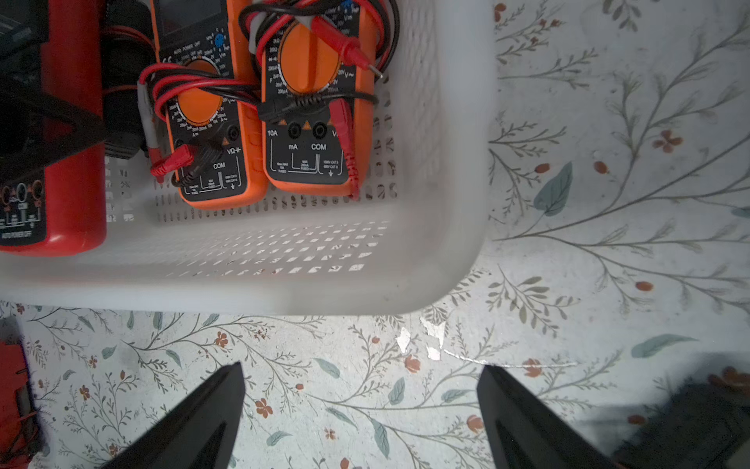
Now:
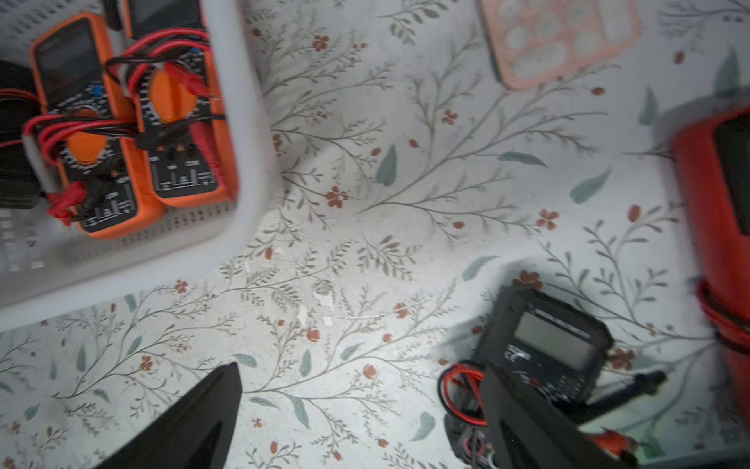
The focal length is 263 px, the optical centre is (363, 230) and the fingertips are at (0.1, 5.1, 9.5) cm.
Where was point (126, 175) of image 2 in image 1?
[238, 146]
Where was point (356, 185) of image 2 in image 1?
[504, 205]
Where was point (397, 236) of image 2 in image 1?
[549, 280]
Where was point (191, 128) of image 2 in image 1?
[330, 106]
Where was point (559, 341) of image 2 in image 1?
out of view
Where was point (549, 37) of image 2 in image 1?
out of view
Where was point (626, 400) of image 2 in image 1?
out of view
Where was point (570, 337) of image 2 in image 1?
out of view
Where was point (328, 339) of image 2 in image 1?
[430, 374]
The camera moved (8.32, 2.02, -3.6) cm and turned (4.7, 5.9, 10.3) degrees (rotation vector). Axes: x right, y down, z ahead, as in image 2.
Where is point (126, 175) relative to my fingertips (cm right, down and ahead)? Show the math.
Match in image 1: (238, 146)
Lens distortion: small
Corrected for the turn = (238, 146) rotated by (-4.7, -5.9, -10.3) degrees = (194, 192)
Shift in x = 194 − 126 = 68 px
Pixels from centre = 194 − 363 = -169 px
Depth = (focal length × move right − pixels from centre × move ahead) ÷ shift = (263 × 8.32 − (-169) × (-3.6)) ÷ 68 = (2188.16 − 608.4) ÷ 68 = 1579.76 ÷ 68 = 23.2 cm
Right of the camera ≈ -20.9 cm
Down from the camera ≈ -4.5 cm
From the fingertips = (right, down, depth) − fingertips = (-20.9, -4.5, 23.2) − (0.1, 5.1, 9.5) = (-21.0, -9.6, 13.7) cm
If I closed now, would that point be between the fingertips? no
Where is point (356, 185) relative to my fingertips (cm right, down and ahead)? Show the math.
Match in image 1: (504, 205)
Lens distortion: small
Corrected for the turn = (504, 205) rotated by (-4.7, -5.9, -10.3) degrees = (466, 206)
Shift in x = 466 − 356 = 110 px
Pixels from centre = 466 − 363 = 103 px
Depth = (focal length × move right − pixels from centre × move ahead) ÷ shift = (263 × 8.32 − 103 × (-3.6)) ÷ 110 = (2188.16 − (-370.8)) ÷ 110 = 2558.96 ÷ 110 = 23.3 cm
Right of the camera ≈ -0.7 cm
Down from the camera ≈ -3.7 cm
From the fingertips = (right, down, depth) − fingertips = (-0.7, -3.7, 23.3) − (0.1, 5.1, 9.5) = (-0.8, -8.8, 13.8) cm
If I closed now, would that point be between the fingertips? no
